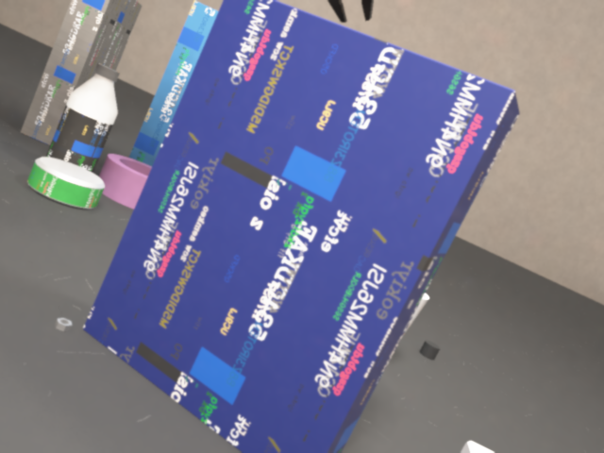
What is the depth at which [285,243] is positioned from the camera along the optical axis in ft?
1.16

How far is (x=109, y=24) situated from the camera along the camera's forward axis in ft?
3.13

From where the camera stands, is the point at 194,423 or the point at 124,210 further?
the point at 124,210

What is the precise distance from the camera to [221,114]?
37.6cm

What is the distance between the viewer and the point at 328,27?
34.8 centimetres

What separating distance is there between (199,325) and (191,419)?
0.06m

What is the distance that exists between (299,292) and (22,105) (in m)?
1.06

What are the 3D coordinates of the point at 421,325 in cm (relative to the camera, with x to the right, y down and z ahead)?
(19.4, 16.1, 93.8)

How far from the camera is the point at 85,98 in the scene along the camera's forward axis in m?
0.73

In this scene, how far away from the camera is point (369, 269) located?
0.33 m

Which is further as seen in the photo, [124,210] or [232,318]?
[124,210]

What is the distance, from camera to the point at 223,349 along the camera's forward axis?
368mm

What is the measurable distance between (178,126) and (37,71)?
6.018 feet

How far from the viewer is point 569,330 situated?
1.82 metres

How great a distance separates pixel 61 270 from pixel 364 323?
0.30 m

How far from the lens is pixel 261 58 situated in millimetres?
366

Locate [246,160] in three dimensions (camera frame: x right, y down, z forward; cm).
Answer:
(-3.5, -4.2, 36.7)

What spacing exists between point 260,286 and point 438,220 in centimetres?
11.7

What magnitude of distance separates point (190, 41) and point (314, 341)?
0.68m

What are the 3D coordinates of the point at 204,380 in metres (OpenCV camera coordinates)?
(-0.064, 0.101, 0.373)
